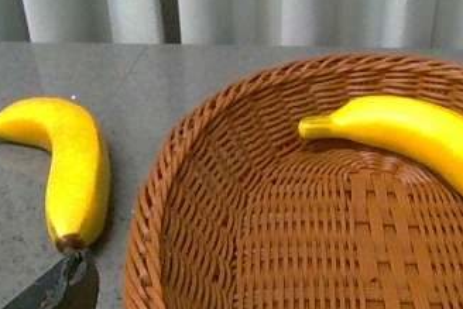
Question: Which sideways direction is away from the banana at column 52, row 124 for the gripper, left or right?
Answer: right

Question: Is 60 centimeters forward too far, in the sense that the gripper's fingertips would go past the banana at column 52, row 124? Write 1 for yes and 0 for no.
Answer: 1

